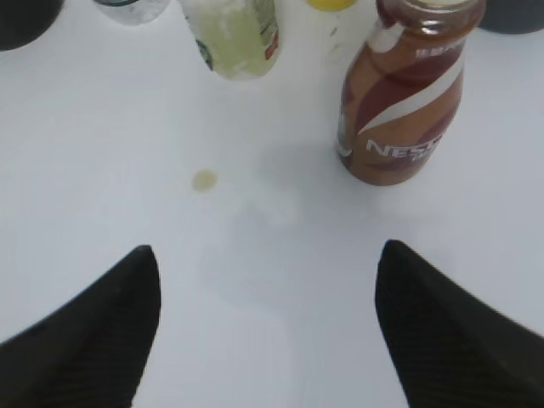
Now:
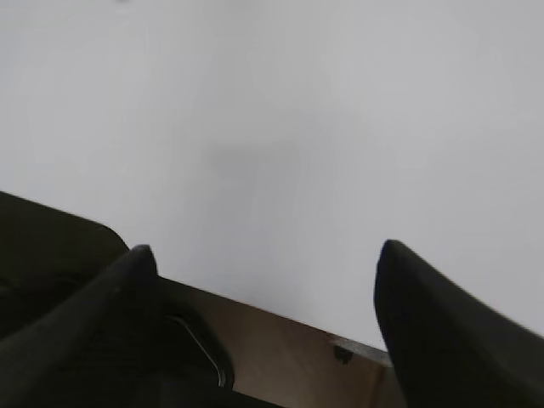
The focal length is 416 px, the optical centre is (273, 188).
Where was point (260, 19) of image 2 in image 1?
[394, 225]
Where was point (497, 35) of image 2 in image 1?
out of view
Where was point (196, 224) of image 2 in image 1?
out of view
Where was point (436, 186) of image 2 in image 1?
out of view
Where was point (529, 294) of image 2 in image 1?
out of view
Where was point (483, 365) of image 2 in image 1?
on the gripper
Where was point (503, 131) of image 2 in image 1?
out of view
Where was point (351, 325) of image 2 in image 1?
out of view
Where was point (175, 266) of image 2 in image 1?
out of view
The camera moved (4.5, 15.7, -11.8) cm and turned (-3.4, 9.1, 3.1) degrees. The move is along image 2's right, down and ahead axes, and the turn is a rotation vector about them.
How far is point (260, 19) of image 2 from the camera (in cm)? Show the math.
Same point in image 1: (394, 225)
Lens distortion: small
Without the rotation = (394, 225) rotated by (3.4, -9.1, -3.1) degrees = (326, 195)
Parallax in y = 195 - 19 = 176 px
Pixels from centre = 195 - 188 = 7 px
Depth = (focal length · move down - pixels from centre · move ahead) / parallax = (416 · 15.7 - 7 · (-11.8)) / 176 = (6531.2 - (-82.6)) / 176 = 6613.8 / 176 = 37.6 cm
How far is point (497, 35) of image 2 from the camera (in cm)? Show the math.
Same point in image 1: out of view, so can't triangulate
Depth ≈ 38.1 cm
